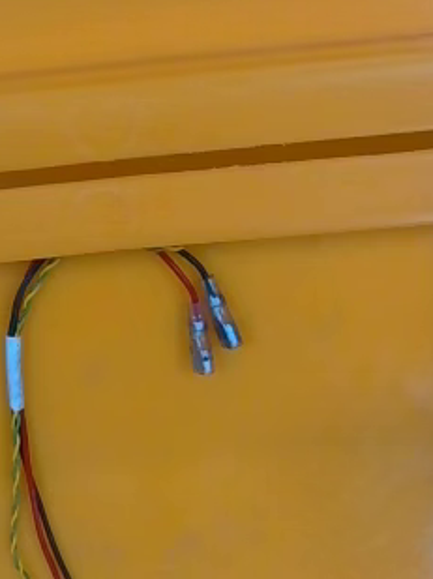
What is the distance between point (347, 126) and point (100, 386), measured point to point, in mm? 116
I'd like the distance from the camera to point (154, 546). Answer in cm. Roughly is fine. 24
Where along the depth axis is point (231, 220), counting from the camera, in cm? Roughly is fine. 15
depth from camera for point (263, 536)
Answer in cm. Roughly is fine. 25
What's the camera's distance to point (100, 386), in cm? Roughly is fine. 23
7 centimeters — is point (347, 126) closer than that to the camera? no
